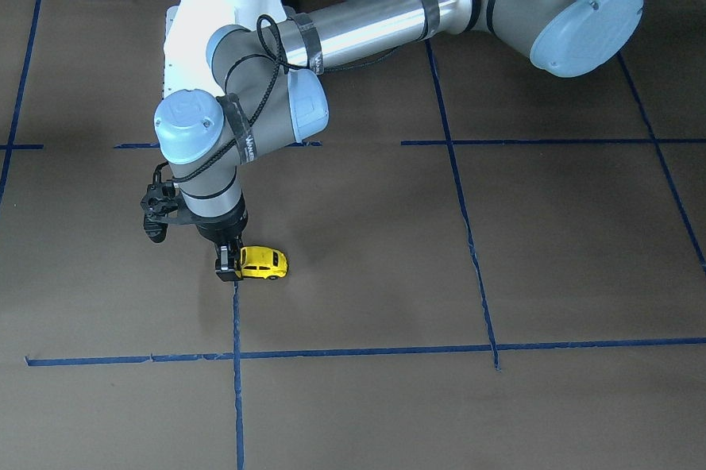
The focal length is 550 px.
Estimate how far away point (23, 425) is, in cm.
78.0
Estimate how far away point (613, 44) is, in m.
0.670
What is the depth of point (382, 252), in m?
0.918
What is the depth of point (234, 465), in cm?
76.9
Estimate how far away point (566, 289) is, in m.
0.902
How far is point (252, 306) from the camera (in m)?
0.870
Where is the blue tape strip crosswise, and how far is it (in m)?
(684, 344), 0.875 m
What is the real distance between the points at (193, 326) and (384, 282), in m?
0.317
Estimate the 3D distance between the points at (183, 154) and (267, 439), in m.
0.415
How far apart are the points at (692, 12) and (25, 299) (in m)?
1.478
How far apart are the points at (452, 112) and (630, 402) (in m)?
0.591
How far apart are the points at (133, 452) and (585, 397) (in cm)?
67.5
